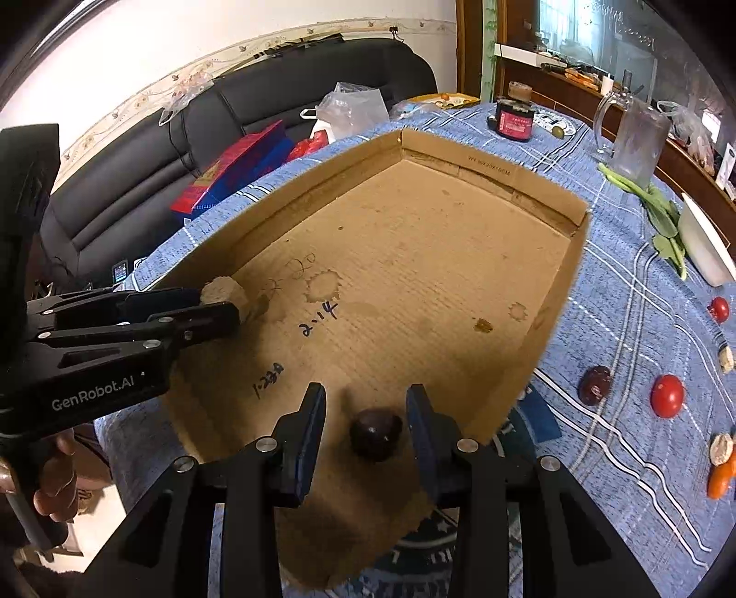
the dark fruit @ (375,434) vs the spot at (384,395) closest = dark fruit @ (375,434)
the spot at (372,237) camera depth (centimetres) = 20.6
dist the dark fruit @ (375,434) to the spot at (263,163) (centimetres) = 70.1
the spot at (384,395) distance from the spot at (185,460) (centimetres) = 10.2
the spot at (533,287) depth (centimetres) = 17.1
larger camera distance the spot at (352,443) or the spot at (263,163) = spot at (263,163)
